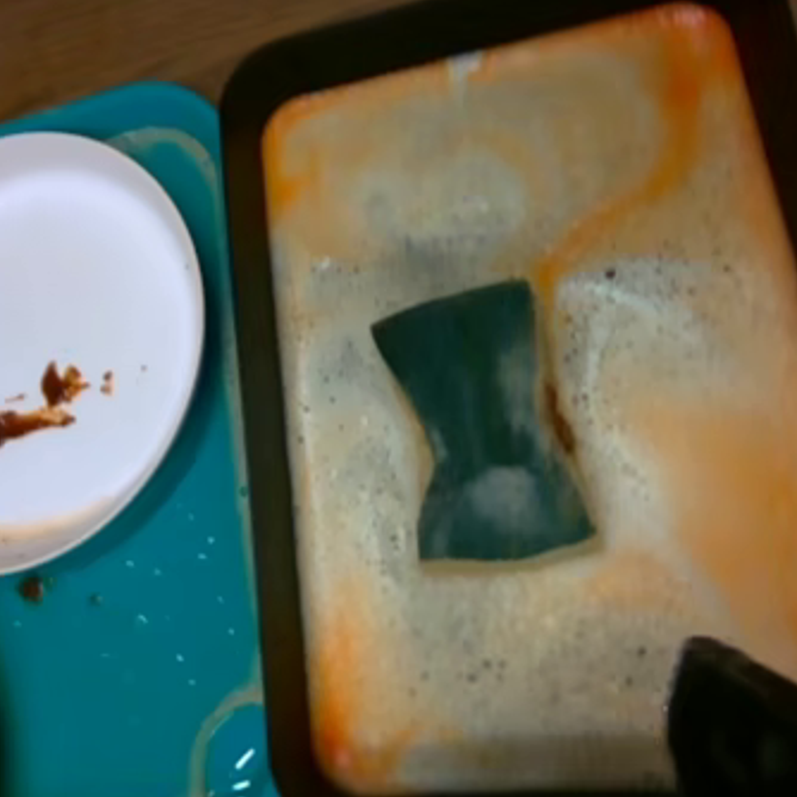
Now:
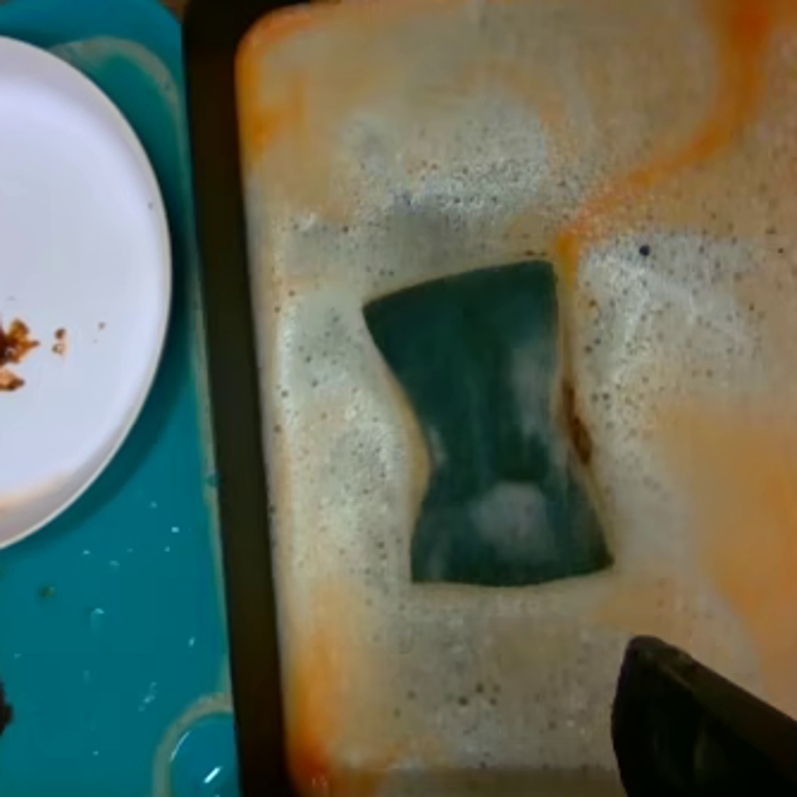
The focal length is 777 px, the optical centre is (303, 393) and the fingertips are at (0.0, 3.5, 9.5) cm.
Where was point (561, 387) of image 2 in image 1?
[544, 388]
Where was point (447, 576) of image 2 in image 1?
[450, 552]
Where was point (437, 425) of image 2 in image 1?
[438, 426]
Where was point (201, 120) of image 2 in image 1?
[235, 186]
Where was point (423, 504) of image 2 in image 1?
[428, 494]
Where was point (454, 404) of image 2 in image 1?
[450, 403]
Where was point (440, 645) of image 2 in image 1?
[448, 625]
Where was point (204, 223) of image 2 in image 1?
[236, 270]
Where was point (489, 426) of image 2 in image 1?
[481, 419]
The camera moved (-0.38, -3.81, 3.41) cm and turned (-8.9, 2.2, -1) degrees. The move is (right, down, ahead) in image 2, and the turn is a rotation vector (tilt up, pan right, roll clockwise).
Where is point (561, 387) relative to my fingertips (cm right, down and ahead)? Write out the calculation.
Same point in image 1: (544, 388)
Lens distortion: small
With the camera's turn undone = (544, 388) rotated by (8.9, -2.2, 1) degrees = (516, 271)
Shift in y = 271 - 387 = -116 px
Pixels from centre = 271 - 393 = -122 px
Depth = (focal length × move down - pixels from centre × move ahead) / shift = (777 × (-3.81) - (-122) × 3.41) / (-116) = (-2960.37 - (-416.02)) / (-116) = -2544.35 / (-116) = 21.9 cm
Right of the camera = (x - centre x) × depth / focal length = (561 - 303) × 21.9 / 777 = 7.3 cm
Down from the camera = (y - centre y) × depth / focal length = (387 - 393) × 21.9 / 777 = -0.2 cm
From the fingertips = (right, down, depth) - fingertips = (7.3, -0.2, 21.9) - (0.0, 3.5, 9.5) = (7.3, -3.7, 12.4) cm
If I closed now, would that point be between the fingertips? no
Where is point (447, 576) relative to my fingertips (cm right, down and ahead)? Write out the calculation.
Same point in image 1: (450, 552)
Lens distortion: small
With the camera's turn undone = (450, 552) rotated by (8.9, -2.2, 1) degrees = (415, 431)
Shift in y = 431 - 576 = -145 px
Pixels from centre = 431 - 393 = 38 px
Depth = (focal length × move down - pixels from centre × move ahead) / shift = (777 × (-3.81) - 38 × 3.41) / (-145) = (-2960.37 - 129.58) / (-145) = -3089.95 / (-145) = 21.3 cm
Right of the camera = (x - centre x) × depth / focal length = (447 - 303) × 21.3 / 777 = 3.9 cm
Down from the camera = (y - centre y) × depth / focal length = (576 - 393) × 21.3 / 777 = 5.0 cm
From the fingertips = (right, down, depth) - fingertips = (3.9, 5.0, 21.3) - (0.0, 3.5, 9.5) = (3.9, 1.5, 11.8) cm
If I closed now, would that point be between the fingertips? no
